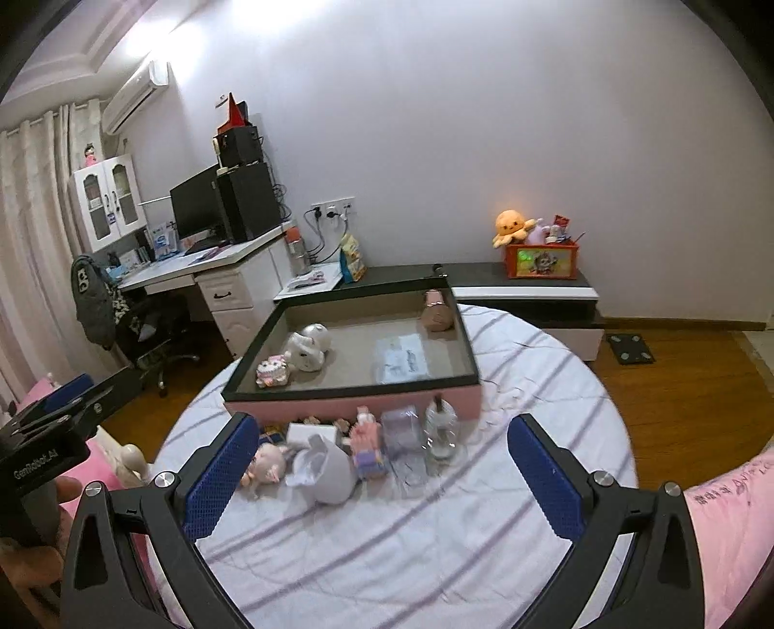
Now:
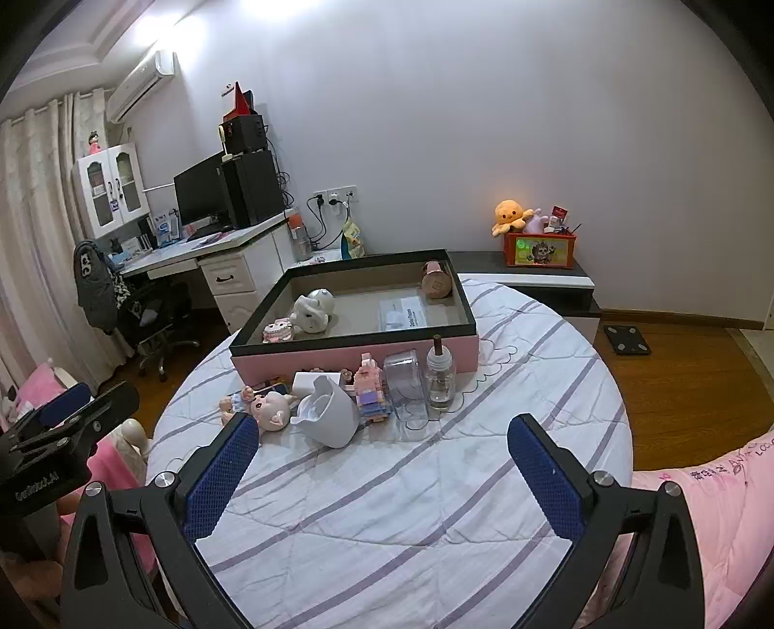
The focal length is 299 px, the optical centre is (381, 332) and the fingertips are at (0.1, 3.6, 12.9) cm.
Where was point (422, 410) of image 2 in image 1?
[421, 465]
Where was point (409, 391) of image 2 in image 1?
[408, 445]
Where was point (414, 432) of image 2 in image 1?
[413, 489]
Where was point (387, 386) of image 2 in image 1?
[384, 443]
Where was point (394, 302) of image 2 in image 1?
[392, 340]
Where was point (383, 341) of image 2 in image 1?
[381, 393]
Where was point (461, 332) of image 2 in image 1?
[462, 382]
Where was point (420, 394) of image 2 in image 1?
[419, 447]
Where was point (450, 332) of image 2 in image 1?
[451, 383]
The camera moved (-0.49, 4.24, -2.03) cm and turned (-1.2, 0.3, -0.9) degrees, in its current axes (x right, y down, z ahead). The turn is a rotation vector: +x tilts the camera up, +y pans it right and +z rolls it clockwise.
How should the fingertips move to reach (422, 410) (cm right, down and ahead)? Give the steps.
In image 1: (421, 465)
Lens distortion: too large to triangulate
Depth by eye ~ 27.8 cm
Right of the camera ~ 3.9 cm
Down from the camera ~ 7.5 cm
Offset = (right, down, depth) - fingertips = (3.9, 7.5, 27.8) - (0.1, 3.6, 12.9) = (3.8, 3.9, 14.9) cm
Would the fingertips close on that exact spot? no
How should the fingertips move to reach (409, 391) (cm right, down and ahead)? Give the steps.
In image 1: (408, 445)
Lens distortion: too large to triangulate
Depth by eye ~ 25.6 cm
Right of the camera ~ 2.5 cm
Down from the camera ~ 5.2 cm
Offset = (right, down, depth) - fingertips = (2.5, 5.2, 25.6) - (0.1, 3.6, 12.9) = (2.4, 1.6, 12.7) cm
Would the fingertips close on that exact spot? no
